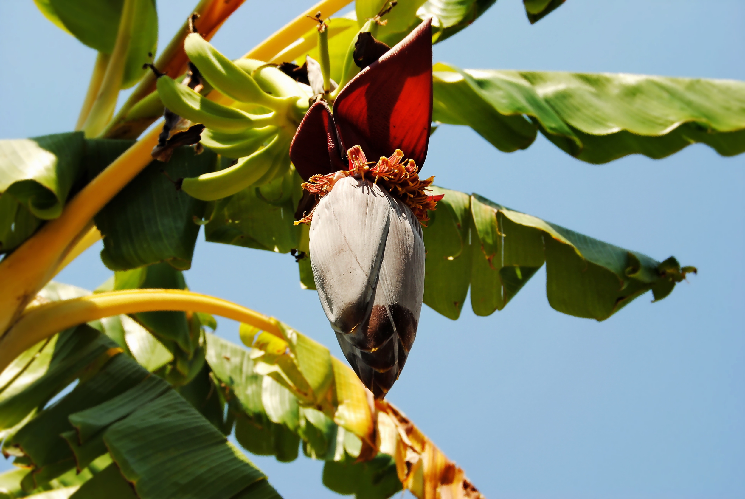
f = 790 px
How far does the camera sit from the young green banana near <208, 109>? Answer in a sentence.
Answer:
Looking through the camera, the young green banana near <208, 109> is about 777 mm away.
Is the green banana leaf near <481, 255> in front of the red bract near <373, 112>, as seen from the camera? True or false?
Answer:
false
What distance is there between the banana flower bud near <370, 207> and the young green banana near <208, 109>? Answer in a sentence.
Answer:
The vector from the banana flower bud near <370, 207> to the young green banana near <208, 109> has a length of 270 mm.
I'm wondering how far the green banana leaf near <481, 255> is from the red bract near <373, 112>. Answer in a sentence.
Answer:
Between the red bract near <373, 112> and the green banana leaf near <481, 255>, the distance is 508 mm.
From this vantage point, how far off is the banana flower bud near <370, 207>? Answer in a sentence.
Answer:
The banana flower bud near <370, 207> is at a depth of 588 mm.
